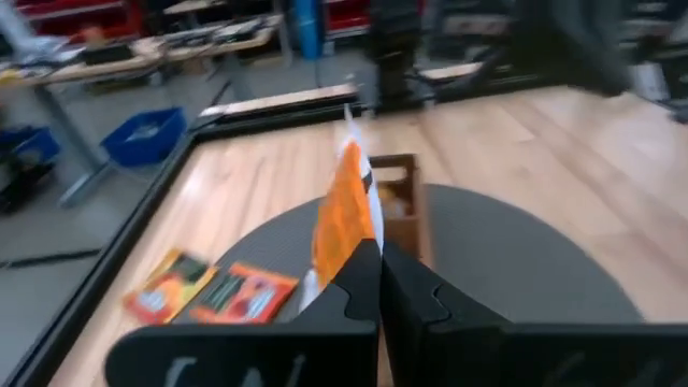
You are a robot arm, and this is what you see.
what depth is the surface at x=99, y=73 at
Report lengths in centimeters. Return JSON. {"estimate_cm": 176.3}
Please give distance of the surface at x=182, y=84 from the surface at x=565, y=188. Report lengths in centimeters. Return JSON. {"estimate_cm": 389.7}
Camera-to-surface at x=90, y=73 range in centimeters? Return JSON. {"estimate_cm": 176.0}
Find the distance between the surface at x=395, y=195 and the camera. Report lengths in centimeters. Return JSON. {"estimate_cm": 37.0}
